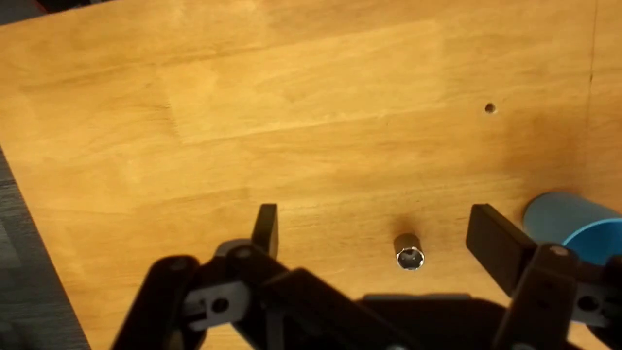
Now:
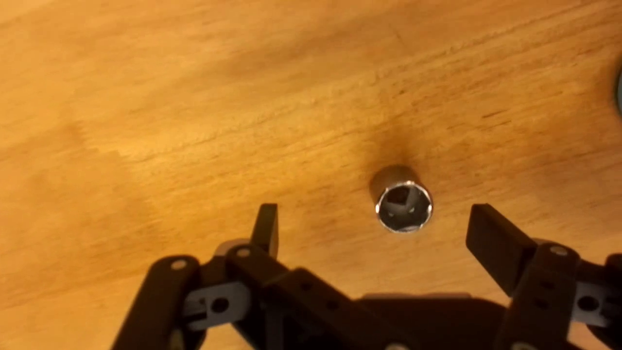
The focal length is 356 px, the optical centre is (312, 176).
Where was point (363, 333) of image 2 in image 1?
on the gripper
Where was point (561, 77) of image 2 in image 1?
[497, 207]
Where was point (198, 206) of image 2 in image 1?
[301, 237]
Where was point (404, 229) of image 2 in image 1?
[409, 268]
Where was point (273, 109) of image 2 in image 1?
[351, 198]
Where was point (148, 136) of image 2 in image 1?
[283, 200]
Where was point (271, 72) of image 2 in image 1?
[354, 181]
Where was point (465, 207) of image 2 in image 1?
[441, 259]
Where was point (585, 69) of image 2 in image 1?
[509, 206]
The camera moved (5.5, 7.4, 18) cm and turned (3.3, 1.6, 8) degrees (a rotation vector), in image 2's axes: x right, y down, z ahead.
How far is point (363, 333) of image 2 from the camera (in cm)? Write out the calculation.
In image 1: it moves with the camera, so can't triangulate
Depth by eye ≈ 7.3 cm
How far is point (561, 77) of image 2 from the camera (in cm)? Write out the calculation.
In image 1: (497, 207)
Lens distortion: small
With the camera's turn undone = (497, 207) rotated by (-3.3, -1.6, -8) degrees = (489, 202)
Parallax in y = 202 − 77 = 125 px
Pixels from centre = 202 − 176 = 26 px
Depth = (focal length × move down − pixels from centre × move ahead) / parallax = (356 × 7.4 − 26 × 18) / 125 = (2634.4 − 468) / 125 = 2166.4 / 125 = 17.3 cm
